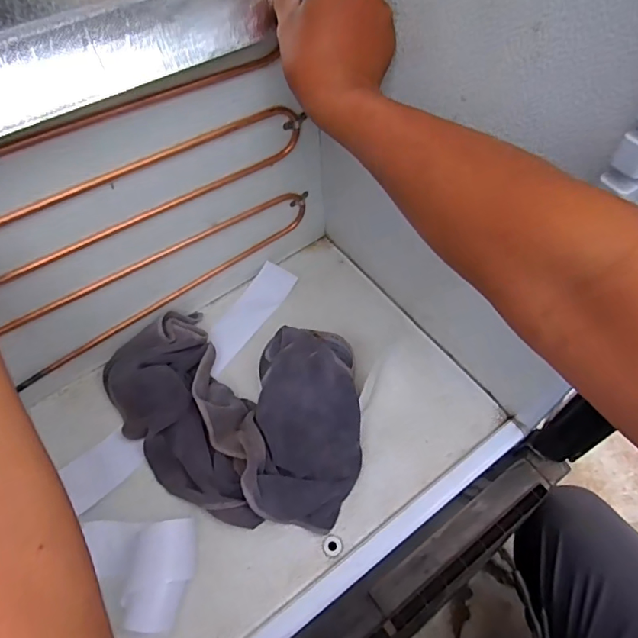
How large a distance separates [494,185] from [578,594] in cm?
54.9

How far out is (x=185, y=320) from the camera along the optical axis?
2.145ft

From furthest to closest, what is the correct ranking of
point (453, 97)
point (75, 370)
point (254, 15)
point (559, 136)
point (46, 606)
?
point (75, 370) → point (254, 15) → point (453, 97) → point (559, 136) → point (46, 606)

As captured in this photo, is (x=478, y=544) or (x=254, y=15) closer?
(x=254, y=15)

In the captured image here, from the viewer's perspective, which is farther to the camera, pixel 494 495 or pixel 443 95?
pixel 494 495

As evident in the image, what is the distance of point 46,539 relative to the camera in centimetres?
24.9

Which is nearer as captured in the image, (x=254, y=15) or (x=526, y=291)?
(x=526, y=291)

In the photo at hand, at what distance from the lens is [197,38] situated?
0.415 metres

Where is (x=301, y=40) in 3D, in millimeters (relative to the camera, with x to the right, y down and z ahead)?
(-14, -220, 378)

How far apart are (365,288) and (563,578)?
0.446 meters

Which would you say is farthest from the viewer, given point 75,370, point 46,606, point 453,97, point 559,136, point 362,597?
point 75,370

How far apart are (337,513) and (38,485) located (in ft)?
1.131

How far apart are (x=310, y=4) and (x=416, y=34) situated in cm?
9.2

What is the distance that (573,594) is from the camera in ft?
1.886

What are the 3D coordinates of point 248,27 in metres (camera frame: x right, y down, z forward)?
(-0.064, -0.266, 0.435)

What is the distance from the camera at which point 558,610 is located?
0.578m

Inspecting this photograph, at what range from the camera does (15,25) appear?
350mm

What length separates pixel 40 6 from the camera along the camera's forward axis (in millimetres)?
351

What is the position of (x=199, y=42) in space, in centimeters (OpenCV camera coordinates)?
(-10.4, -24.0, 41.6)

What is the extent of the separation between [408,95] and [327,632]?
55.6 cm

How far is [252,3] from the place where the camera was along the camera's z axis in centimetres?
43.3

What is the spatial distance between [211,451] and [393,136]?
0.406m

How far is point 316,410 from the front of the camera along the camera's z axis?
534 mm
